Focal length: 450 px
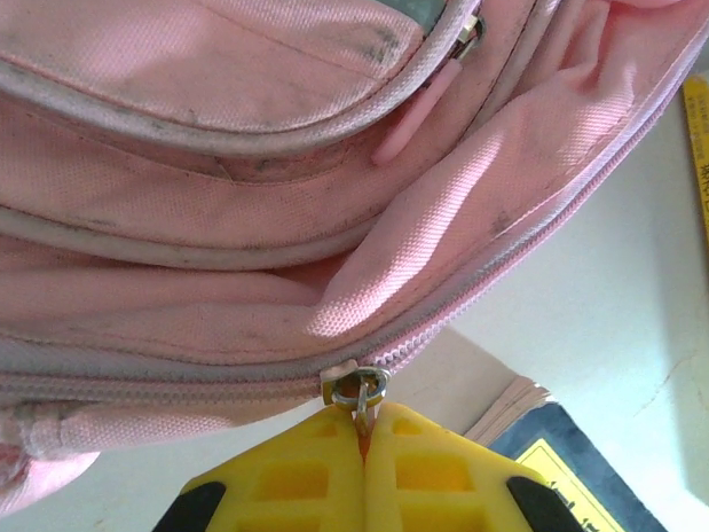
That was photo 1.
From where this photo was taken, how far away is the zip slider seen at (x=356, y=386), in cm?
9.4 cm

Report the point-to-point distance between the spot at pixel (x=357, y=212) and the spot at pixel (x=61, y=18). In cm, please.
7.6 cm

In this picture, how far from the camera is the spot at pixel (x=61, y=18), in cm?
9.0 cm

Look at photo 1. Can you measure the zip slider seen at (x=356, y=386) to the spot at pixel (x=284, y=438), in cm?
2.1 cm

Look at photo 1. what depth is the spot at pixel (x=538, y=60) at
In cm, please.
12.0 cm

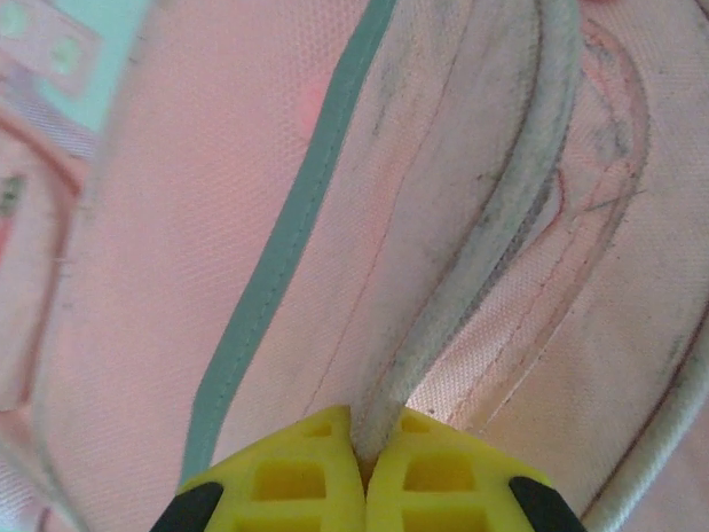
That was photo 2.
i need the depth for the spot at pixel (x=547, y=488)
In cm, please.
6.1 cm

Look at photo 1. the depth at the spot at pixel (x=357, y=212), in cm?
12.1 cm

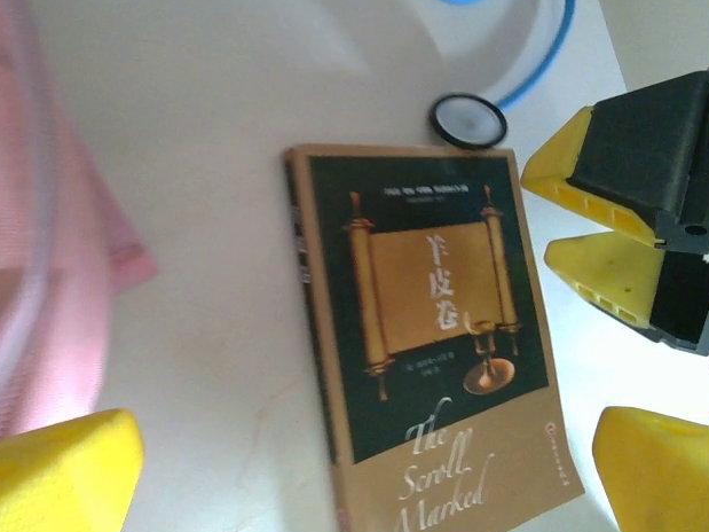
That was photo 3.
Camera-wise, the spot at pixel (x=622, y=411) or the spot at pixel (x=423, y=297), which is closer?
the spot at pixel (x=622, y=411)

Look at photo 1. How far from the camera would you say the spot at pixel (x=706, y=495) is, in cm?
19.9 cm

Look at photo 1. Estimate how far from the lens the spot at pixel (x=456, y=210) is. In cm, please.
10.1 cm

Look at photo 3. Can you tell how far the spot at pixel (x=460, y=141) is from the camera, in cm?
25.1 cm

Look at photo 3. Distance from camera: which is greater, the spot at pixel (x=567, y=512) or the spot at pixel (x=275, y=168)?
the spot at pixel (x=567, y=512)

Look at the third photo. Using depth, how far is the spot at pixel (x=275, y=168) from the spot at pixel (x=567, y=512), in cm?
29.1 cm

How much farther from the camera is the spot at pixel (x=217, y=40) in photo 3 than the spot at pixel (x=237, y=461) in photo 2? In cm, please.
12.7 cm

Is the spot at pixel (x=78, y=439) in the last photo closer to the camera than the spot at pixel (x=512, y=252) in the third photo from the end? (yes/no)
yes

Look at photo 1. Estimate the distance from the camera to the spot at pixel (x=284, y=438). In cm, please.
7.7 cm

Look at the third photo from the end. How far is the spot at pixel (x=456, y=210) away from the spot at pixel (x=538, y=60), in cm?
5.4 cm

